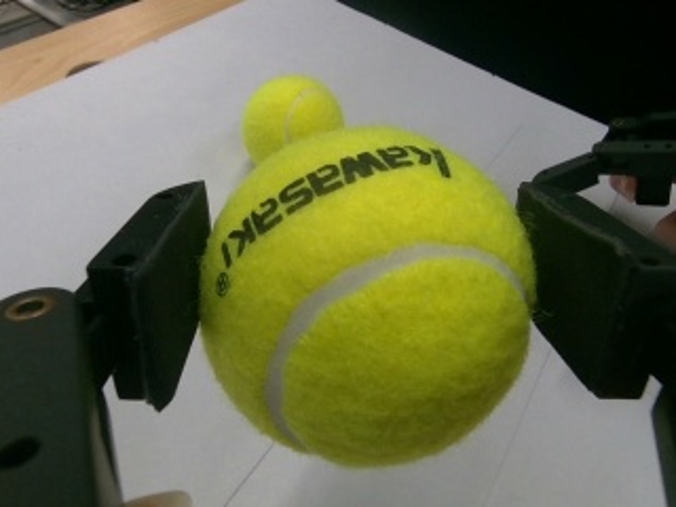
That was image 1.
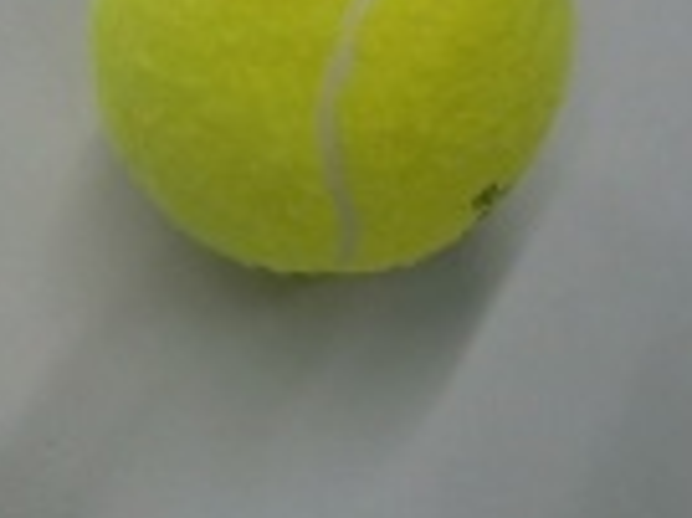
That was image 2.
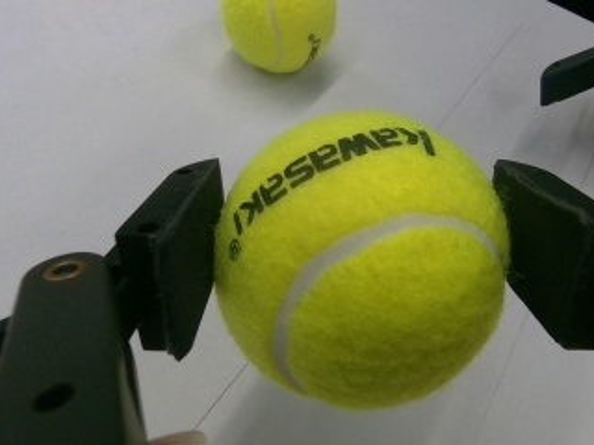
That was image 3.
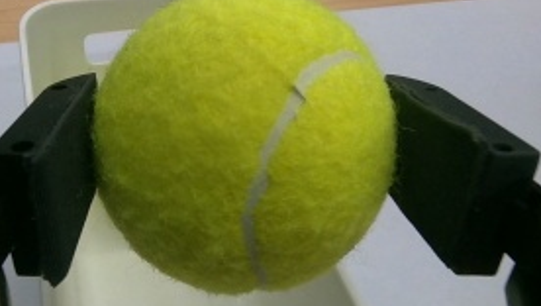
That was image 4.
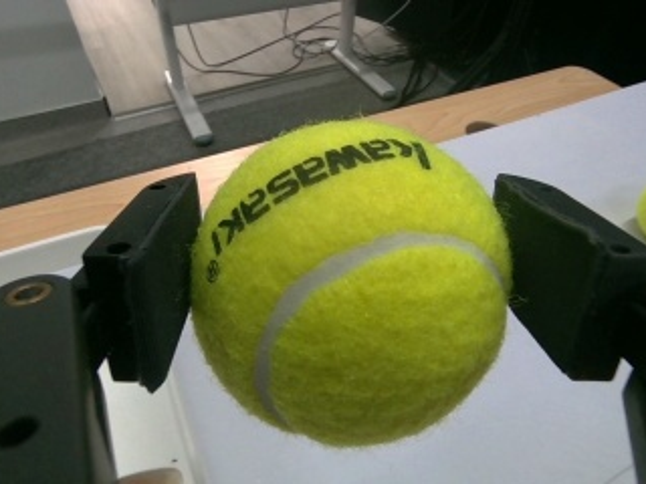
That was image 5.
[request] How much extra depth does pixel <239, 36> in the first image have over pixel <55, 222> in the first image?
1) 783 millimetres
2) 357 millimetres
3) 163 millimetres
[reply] 3
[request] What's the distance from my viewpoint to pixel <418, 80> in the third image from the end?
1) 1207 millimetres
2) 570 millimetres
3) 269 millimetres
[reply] 3
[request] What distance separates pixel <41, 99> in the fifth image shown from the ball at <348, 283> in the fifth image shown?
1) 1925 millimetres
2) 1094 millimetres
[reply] 1
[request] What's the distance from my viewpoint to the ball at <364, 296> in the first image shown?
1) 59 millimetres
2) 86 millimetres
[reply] 1
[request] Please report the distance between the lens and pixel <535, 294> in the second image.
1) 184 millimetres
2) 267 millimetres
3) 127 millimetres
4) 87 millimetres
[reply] 1
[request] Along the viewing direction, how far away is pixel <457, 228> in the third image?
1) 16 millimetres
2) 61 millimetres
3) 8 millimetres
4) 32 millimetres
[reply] 2
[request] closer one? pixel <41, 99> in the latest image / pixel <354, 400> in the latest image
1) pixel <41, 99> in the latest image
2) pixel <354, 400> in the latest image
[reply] 2
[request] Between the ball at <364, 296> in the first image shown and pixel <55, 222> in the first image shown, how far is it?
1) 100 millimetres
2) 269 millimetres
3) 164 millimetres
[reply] 2
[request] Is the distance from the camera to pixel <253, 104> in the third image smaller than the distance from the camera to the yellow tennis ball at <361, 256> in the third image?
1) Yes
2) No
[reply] 2
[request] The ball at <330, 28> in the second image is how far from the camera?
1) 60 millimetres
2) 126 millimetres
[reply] 2
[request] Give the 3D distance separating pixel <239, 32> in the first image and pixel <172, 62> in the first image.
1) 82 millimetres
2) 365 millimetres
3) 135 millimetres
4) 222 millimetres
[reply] 1
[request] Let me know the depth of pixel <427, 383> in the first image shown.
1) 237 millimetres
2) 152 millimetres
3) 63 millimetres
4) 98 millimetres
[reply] 3
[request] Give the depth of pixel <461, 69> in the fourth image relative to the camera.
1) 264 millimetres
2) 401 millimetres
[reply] 2
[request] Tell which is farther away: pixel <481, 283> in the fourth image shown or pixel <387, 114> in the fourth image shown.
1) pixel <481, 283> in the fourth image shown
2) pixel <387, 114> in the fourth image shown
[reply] 1
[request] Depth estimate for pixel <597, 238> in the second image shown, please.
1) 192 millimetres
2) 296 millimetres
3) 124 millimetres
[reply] 1
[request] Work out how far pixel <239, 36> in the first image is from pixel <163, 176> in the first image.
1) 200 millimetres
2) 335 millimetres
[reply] 1
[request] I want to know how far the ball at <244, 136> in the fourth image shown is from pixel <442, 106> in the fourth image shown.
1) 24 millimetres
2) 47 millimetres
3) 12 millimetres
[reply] 2
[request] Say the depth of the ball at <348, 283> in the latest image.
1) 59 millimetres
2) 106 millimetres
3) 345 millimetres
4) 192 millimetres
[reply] 1
